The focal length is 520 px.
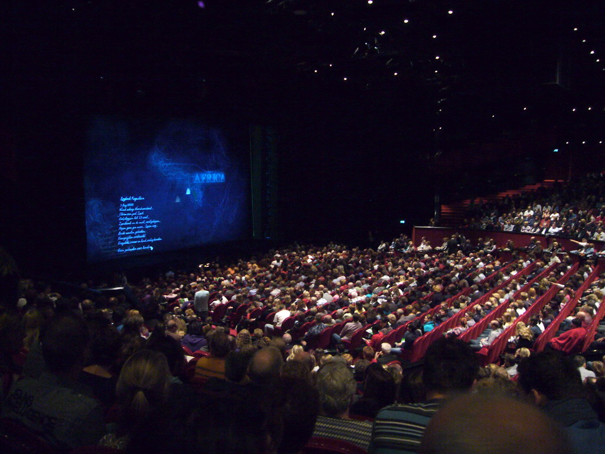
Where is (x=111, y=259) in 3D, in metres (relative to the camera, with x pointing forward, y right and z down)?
(13.54, -5.02, 0.86)

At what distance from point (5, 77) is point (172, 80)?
446cm

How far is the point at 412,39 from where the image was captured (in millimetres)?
13234

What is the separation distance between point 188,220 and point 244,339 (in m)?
11.4

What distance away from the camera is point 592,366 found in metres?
4.80

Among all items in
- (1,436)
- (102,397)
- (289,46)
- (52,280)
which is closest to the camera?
(1,436)

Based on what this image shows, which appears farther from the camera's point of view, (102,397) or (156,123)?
(156,123)

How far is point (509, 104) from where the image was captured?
19.1m

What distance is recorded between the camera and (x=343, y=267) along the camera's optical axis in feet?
45.6

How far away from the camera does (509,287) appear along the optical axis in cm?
1016

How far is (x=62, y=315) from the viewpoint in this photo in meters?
2.64

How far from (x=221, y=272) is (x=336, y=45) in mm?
6842

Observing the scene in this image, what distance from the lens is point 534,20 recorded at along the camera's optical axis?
13648 mm

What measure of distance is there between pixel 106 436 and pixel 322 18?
11.5 m

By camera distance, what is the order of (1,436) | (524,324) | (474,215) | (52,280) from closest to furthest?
(1,436) → (524,324) → (52,280) → (474,215)

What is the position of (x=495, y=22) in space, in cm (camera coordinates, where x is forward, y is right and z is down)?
(1350, 507, -535)

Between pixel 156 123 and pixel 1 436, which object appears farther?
pixel 156 123

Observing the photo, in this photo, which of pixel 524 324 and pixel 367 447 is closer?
pixel 367 447

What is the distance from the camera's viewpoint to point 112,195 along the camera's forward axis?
532 inches

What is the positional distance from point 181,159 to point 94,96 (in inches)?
145

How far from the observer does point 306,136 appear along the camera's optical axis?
770 inches

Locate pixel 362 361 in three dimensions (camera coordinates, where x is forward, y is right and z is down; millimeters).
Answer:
(4746, 553, 1239)

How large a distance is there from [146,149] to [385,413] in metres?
13.7
